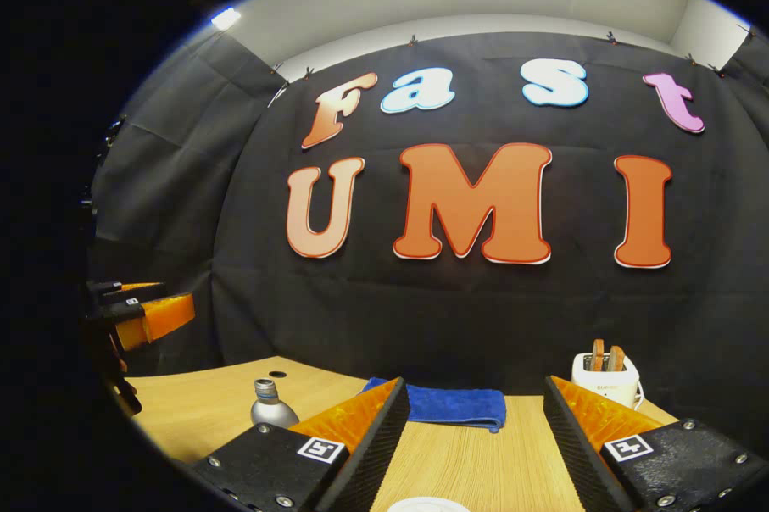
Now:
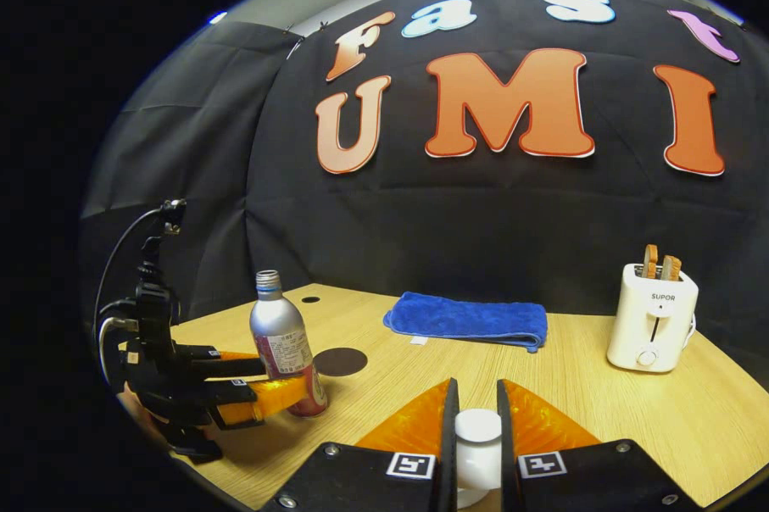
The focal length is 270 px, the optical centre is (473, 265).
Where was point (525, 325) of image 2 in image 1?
[486, 410]
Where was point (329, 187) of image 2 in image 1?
[296, 268]
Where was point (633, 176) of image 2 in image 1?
[584, 276]
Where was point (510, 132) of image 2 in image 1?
[474, 238]
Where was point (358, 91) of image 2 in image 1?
[331, 169]
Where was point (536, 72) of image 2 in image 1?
[503, 172]
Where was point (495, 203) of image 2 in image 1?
[456, 303]
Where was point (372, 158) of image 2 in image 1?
[341, 247]
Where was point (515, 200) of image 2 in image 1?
[475, 300]
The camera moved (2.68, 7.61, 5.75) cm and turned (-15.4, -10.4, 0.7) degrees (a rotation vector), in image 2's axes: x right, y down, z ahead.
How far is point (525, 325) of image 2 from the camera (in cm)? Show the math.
Match in image 1: (486, 410)
Lens distortion: too large to triangulate
Depth by eye: about 48.8 cm
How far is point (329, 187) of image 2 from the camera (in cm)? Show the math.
Match in image 1: (296, 268)
Lens distortion: too large to triangulate
Depth by eye: about 65.1 cm
